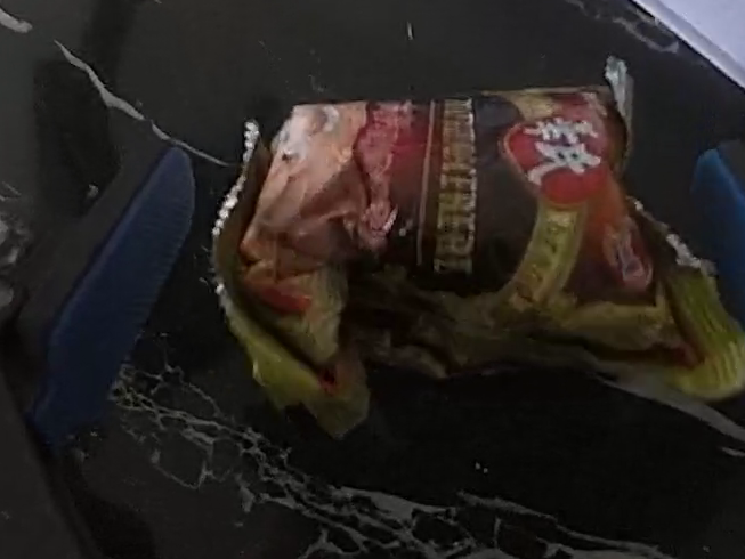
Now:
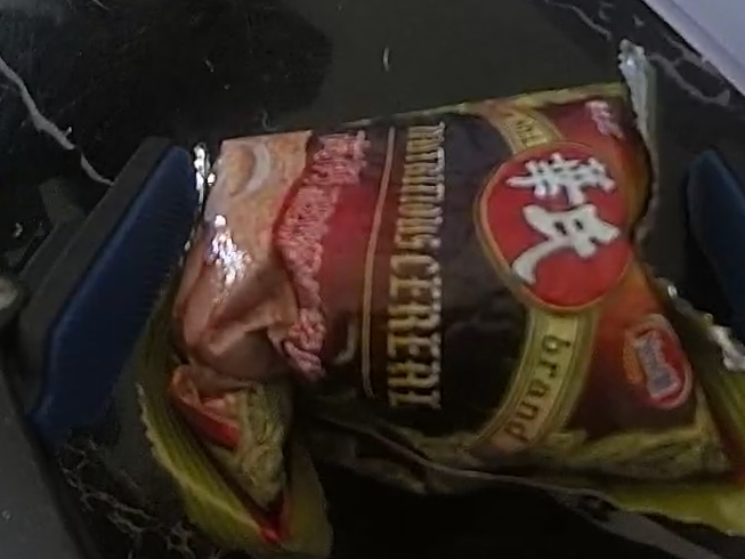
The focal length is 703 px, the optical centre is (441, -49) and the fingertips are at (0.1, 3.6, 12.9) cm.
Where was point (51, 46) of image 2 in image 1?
[118, 39]
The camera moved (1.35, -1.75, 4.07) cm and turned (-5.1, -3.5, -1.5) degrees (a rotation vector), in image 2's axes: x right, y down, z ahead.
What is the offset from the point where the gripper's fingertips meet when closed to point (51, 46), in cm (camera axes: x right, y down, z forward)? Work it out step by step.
In image 1: (118, 39)
Lens distortion: too large to triangulate
Depth ≈ 15.4 cm
Right of the camera ≈ -9.7 cm
Down from the camera ≈ 2.3 cm
Offset = (right, down, depth) - fingertips = (-9.7, 2.3, 15.4) - (0.1, 3.6, 12.9) = (-9.8, -1.3, 2.5) cm
Between the fingers? no
